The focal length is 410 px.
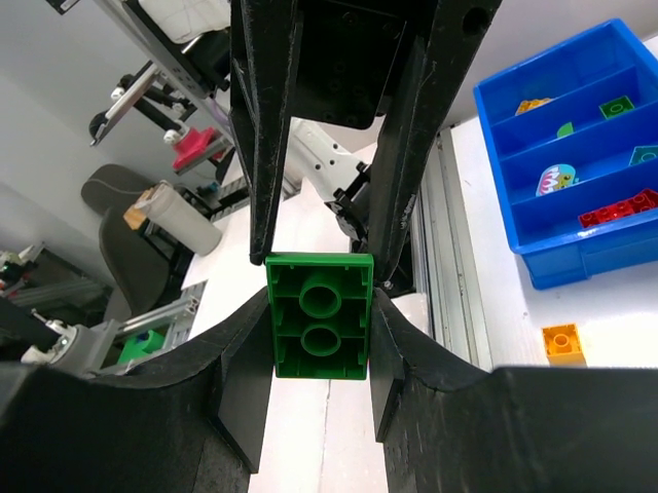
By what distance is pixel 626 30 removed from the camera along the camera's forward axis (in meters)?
0.506

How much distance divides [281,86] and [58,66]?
2846 mm

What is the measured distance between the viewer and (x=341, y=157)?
51.0 cm

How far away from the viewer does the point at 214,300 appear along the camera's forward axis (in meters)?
0.832

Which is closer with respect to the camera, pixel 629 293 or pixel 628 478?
pixel 628 478

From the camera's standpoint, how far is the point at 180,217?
2.953ft

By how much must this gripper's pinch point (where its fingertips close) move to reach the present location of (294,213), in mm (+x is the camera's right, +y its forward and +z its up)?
(-87, 714, 84)

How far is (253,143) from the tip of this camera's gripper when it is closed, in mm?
64

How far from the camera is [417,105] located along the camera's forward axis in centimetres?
11.7

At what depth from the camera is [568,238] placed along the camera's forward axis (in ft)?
1.258

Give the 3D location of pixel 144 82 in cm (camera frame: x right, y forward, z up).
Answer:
(-42.2, 87.2, 35.2)

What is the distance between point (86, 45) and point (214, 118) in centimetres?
201.8

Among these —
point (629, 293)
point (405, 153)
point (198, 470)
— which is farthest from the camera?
point (629, 293)

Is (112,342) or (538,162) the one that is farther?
(112,342)

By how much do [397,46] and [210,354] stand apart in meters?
0.127

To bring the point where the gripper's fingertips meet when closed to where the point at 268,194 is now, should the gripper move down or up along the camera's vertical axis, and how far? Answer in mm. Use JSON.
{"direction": "up", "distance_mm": 33}

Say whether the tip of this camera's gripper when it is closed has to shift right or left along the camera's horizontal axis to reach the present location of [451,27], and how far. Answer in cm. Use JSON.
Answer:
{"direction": "right", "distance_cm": 3.9}

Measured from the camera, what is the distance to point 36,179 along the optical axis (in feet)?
7.850

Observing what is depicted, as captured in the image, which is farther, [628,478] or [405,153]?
[405,153]

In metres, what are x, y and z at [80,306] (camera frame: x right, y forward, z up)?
(-1.874, 2.909, -0.459)

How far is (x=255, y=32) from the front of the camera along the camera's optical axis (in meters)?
0.110

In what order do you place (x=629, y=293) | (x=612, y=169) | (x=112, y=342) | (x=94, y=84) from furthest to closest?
(x=94, y=84)
(x=112, y=342)
(x=612, y=169)
(x=629, y=293)

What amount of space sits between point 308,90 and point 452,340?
0.399 metres

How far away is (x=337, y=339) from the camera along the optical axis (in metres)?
0.132

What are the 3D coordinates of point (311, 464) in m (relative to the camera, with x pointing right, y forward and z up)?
(-0.033, 0.487, -0.269)

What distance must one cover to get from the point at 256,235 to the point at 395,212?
42 mm

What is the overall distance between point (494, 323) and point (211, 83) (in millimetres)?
425
